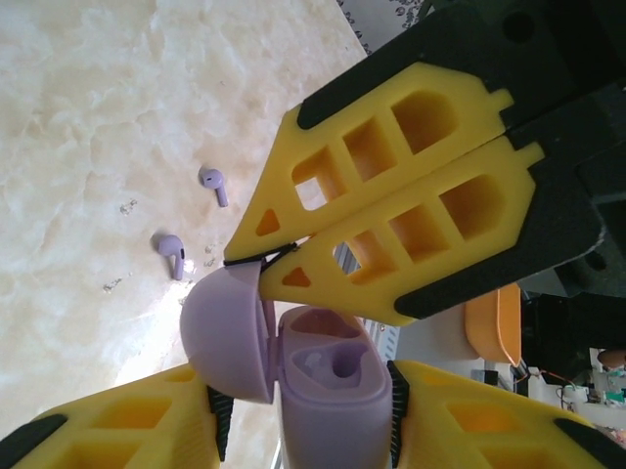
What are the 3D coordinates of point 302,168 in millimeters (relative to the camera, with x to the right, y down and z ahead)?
(-1, -15, 84)

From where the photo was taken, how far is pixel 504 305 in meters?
0.805

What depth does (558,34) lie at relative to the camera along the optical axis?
2.74 inches

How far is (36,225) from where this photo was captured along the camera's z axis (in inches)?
8.52

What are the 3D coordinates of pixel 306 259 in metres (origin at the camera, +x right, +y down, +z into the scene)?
(0.000, 0.005, 0.083)

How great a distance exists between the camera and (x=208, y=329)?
6.9cm

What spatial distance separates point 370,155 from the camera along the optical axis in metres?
0.084

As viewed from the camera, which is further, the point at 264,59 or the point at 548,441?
the point at 264,59

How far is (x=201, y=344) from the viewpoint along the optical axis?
6.9cm

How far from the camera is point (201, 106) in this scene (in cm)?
32.0

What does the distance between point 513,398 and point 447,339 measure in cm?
64.5

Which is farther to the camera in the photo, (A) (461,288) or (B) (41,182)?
(B) (41,182)

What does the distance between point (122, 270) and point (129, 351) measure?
53mm

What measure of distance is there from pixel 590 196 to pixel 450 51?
0.036 metres

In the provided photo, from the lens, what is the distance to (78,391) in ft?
0.725

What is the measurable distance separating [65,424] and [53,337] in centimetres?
18.4

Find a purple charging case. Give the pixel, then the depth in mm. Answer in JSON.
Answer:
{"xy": [332, 391], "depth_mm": 68}

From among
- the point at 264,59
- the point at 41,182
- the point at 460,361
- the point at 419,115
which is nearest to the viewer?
the point at 419,115
